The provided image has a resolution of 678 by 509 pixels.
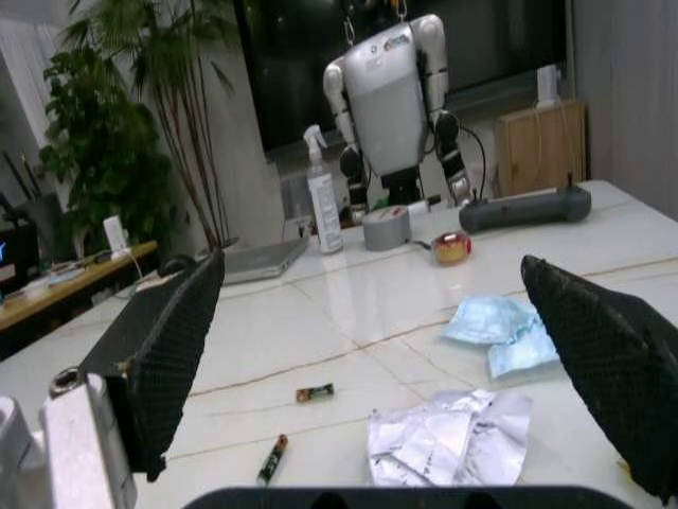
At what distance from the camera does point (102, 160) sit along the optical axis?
2564 millimetres

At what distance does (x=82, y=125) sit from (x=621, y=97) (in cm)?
316.3

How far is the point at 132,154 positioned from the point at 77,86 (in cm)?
51.4

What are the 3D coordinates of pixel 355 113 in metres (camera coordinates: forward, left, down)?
(0.964, -0.058, -0.302)

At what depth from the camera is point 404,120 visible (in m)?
0.905

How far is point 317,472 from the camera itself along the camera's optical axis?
298mm

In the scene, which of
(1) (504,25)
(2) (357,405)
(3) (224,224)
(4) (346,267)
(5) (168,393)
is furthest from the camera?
(3) (224,224)

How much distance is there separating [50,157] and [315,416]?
3.115 metres

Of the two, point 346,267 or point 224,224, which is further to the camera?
point 224,224

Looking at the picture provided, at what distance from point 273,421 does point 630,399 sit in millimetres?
336

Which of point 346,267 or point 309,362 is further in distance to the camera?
point 346,267

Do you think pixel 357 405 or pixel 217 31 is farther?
pixel 217 31

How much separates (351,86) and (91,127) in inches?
96.50

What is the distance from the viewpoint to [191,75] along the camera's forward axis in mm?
2511

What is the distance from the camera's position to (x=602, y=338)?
3.34 inches

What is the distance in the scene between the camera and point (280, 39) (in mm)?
2315

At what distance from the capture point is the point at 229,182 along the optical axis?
2.863m

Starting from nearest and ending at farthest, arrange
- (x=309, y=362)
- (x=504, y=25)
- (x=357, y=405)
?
(x=357, y=405), (x=309, y=362), (x=504, y=25)

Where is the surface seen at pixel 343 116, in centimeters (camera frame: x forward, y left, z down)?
(101.8, -2.7, -31.4)

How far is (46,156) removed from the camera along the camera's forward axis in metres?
2.554

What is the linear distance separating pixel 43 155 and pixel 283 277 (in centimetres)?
281.1

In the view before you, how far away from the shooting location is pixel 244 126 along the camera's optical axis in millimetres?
2689

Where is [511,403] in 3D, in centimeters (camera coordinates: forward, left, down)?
(26.6, -13.7, 8.5)
